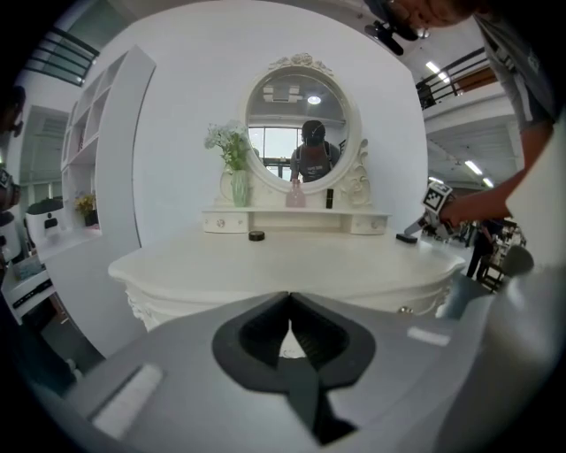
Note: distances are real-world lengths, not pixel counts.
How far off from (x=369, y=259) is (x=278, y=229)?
332 mm

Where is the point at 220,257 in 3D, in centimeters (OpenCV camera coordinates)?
(-15.9, 7.2, 29.3)

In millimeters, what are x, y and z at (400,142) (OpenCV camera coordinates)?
(637, -487, 549)

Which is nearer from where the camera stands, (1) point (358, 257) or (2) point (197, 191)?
(1) point (358, 257)

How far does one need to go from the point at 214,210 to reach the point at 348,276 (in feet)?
1.454

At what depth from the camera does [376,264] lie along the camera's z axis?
0.915 ft

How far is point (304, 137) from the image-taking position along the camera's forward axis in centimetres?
51.9

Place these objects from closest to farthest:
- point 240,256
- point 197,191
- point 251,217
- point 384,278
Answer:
point 384,278, point 240,256, point 251,217, point 197,191

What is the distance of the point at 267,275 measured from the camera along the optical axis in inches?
9.51

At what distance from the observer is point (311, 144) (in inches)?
20.69

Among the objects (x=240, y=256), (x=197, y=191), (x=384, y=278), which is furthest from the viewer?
(x=197, y=191)

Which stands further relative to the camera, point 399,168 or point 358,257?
point 399,168

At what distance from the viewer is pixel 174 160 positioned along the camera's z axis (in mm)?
504

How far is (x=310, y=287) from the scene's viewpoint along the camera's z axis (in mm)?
214

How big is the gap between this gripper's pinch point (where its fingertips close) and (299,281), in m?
0.127

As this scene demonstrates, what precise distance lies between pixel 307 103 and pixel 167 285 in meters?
0.791

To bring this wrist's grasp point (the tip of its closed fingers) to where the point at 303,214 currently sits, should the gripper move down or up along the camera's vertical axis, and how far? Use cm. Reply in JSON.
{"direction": "up", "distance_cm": 10.3}

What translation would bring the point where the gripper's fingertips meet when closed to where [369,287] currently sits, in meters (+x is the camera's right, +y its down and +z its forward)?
(0.138, 0.056, 0.097)

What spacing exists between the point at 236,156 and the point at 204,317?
17.34 inches

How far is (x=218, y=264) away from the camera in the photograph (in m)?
0.266

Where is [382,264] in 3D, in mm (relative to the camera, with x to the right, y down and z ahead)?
(231, 90, 282)

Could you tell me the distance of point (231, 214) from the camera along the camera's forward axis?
43.8 centimetres

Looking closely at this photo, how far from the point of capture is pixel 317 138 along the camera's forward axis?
1.707ft

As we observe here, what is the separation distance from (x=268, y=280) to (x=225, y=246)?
19.0 centimetres

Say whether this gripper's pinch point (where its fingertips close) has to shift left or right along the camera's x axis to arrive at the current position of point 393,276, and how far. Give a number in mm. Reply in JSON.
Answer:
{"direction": "right", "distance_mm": 218}

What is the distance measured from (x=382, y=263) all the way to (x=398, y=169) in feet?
2.075
